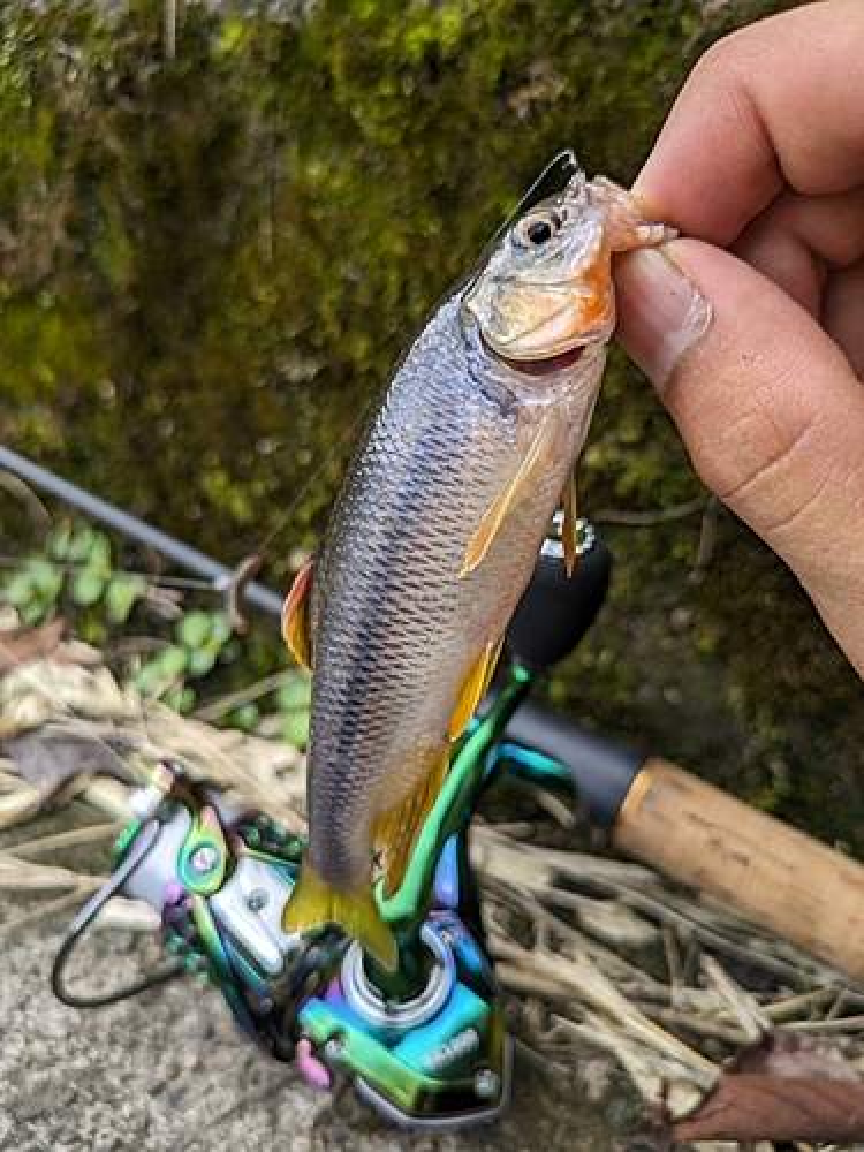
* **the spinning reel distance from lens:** 326 millimetres
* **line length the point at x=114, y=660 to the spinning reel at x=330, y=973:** 155 millimetres
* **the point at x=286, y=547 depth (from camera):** 430 millimetres
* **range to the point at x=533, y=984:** 372 millimetres
